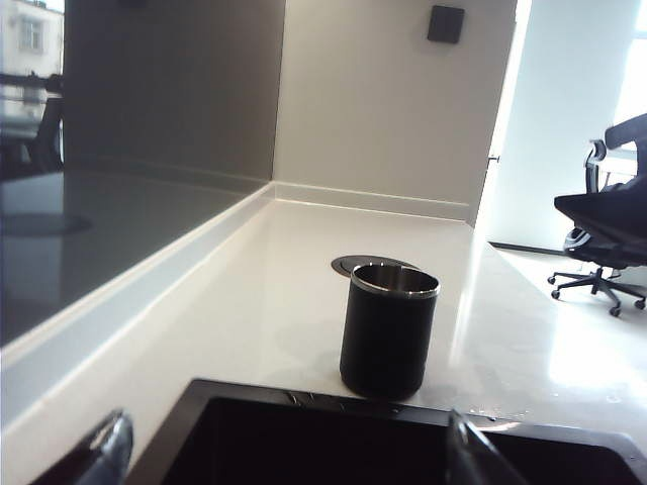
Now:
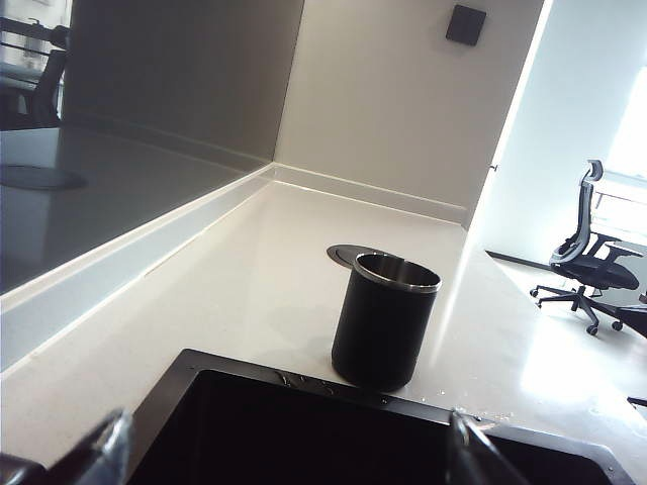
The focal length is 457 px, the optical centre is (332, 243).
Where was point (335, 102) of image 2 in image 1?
[326, 115]
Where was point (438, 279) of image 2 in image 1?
[436, 283]
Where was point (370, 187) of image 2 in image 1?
[370, 194]
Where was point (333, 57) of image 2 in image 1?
[319, 71]
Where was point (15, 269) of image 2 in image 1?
[20, 318]
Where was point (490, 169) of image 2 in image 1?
[491, 161]
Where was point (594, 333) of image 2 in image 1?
[618, 315]
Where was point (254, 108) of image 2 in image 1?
[246, 131]
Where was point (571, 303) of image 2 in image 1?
[591, 287]
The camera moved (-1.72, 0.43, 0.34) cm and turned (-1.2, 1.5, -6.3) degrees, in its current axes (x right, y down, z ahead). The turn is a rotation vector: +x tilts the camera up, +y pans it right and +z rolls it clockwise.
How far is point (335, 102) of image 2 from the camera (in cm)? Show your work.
In image 1: (326, 115)
Lens distortion: small
Without the rotation = (326, 115) rotated by (1.2, -1.5, 6.3) degrees = (329, 104)
Shift in x = 329 - 335 = -6 px, too small to triangulate
Estimated depth ≈ 126.6 cm
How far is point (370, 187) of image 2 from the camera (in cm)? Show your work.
In image 1: (370, 194)
Lens distortion: small
Without the rotation = (370, 194) rotated by (1.2, -1.5, 6.3) degrees = (364, 188)
Shift in x = 364 - 370 = -6 px, too small to triangulate
Estimated depth ≈ 133.3 cm
